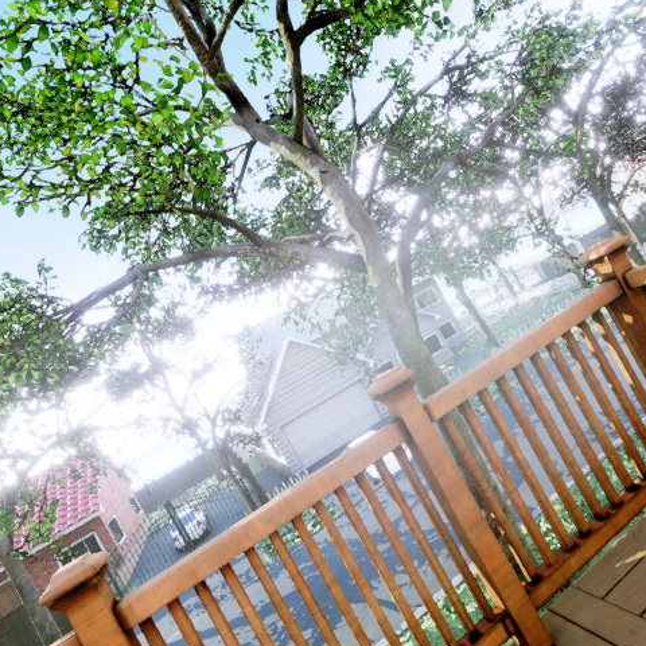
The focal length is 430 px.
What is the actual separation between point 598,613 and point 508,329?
3073 centimetres

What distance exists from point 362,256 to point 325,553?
961 centimetres

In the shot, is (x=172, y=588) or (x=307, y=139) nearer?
(x=172, y=588)

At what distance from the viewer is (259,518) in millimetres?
1264

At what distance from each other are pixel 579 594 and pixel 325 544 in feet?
42.8

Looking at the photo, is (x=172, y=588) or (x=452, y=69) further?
(x=452, y=69)

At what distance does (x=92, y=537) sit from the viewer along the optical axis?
20.8 meters

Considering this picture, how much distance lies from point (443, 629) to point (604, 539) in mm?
728

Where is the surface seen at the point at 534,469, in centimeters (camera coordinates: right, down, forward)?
(550, 383, 1092)

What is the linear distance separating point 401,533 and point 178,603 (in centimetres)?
1150

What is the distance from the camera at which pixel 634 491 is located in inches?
65.7

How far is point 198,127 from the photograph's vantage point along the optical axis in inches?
190

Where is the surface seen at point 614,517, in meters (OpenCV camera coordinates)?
(1.12, 0.75, 1.60)

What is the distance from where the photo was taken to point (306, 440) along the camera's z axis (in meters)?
21.1

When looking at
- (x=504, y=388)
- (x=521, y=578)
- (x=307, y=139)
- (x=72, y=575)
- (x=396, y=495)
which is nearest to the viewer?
(x=72, y=575)

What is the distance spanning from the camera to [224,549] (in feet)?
4.00

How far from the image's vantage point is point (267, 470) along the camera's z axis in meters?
28.2

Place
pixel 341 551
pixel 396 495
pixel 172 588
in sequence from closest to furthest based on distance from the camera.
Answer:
pixel 172 588 < pixel 341 551 < pixel 396 495

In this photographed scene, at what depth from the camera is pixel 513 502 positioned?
154 centimetres

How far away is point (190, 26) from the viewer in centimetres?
753

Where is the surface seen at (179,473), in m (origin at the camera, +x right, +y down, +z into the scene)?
(-12.95, 13.72, 38.18)

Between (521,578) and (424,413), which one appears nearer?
(424,413)

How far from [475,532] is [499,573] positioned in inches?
6.5
